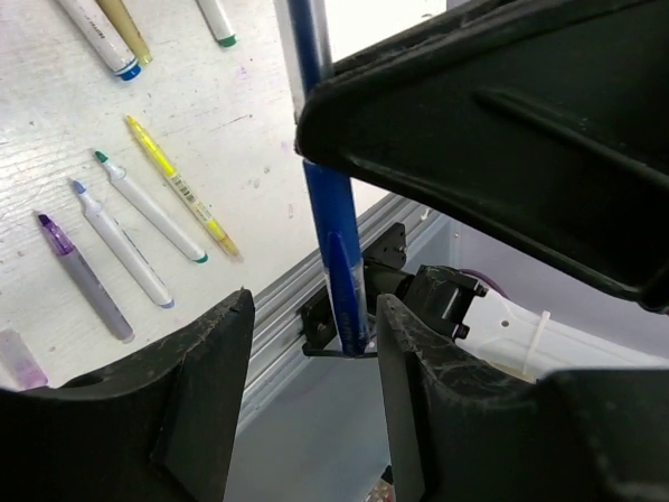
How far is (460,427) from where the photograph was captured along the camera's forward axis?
0.179ft

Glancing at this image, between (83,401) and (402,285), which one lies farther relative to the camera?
(402,285)

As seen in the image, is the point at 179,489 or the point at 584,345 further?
the point at 584,345

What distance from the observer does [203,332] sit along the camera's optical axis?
0.105 m

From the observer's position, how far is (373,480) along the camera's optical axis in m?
0.788

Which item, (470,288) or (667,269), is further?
(470,288)

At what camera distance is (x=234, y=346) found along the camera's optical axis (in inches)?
4.82

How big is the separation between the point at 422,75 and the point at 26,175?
24.2 cm

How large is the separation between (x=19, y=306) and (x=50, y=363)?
0.150 ft

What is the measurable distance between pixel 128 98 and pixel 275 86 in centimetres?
12.7

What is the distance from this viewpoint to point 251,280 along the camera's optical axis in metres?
0.395

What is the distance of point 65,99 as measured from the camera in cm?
23.9

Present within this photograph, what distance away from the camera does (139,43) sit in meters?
0.252

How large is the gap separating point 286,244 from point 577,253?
0.344m

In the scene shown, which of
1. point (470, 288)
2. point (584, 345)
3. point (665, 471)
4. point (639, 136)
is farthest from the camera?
point (470, 288)

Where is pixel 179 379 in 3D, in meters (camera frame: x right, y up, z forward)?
(-0.028, -0.023, 0.079)

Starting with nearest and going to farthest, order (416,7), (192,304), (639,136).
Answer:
1. (639,136)
2. (192,304)
3. (416,7)

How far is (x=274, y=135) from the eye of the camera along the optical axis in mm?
370

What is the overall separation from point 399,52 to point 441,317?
37.6 centimetres

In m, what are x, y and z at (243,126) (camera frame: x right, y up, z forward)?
(-0.071, 0.097, 0.341)

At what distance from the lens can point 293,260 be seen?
0.437 metres

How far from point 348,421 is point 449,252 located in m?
0.329

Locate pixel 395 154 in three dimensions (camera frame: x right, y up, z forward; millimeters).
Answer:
(12, 19, 85)
